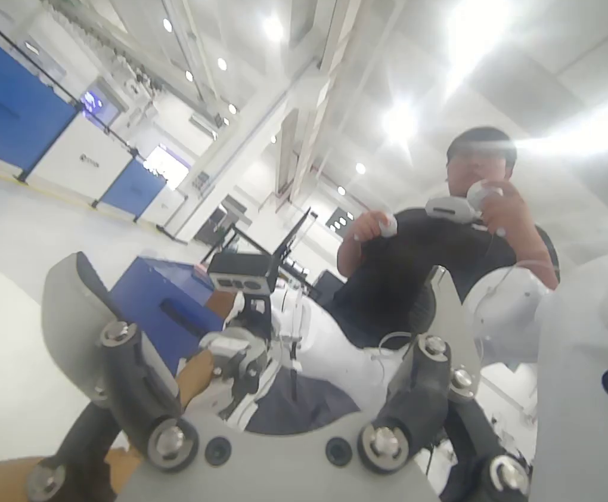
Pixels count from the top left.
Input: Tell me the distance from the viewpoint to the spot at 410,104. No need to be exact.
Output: ~535 cm
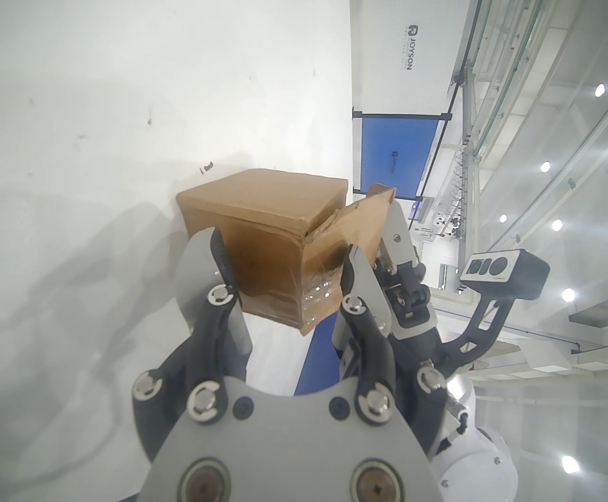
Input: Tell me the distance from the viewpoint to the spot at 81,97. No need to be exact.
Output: ~8 cm
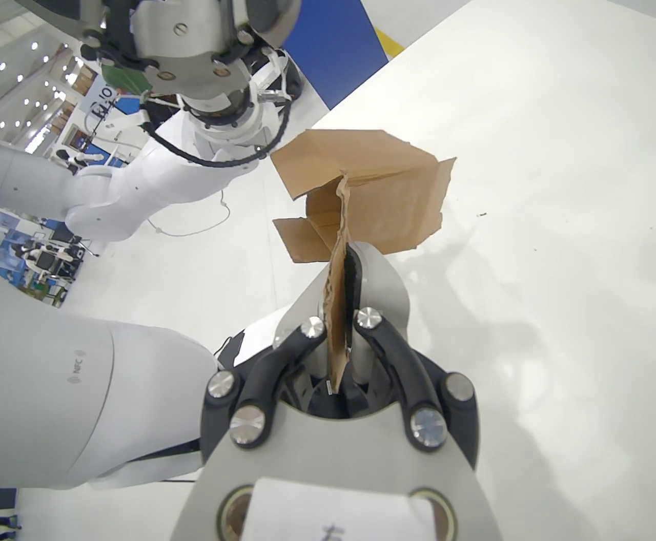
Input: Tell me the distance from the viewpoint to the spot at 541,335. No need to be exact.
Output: ~25 cm
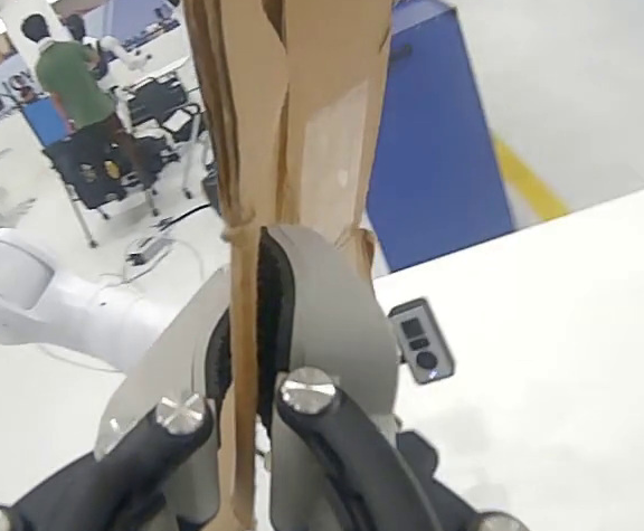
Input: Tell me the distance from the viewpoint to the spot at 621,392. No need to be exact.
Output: ~54 cm
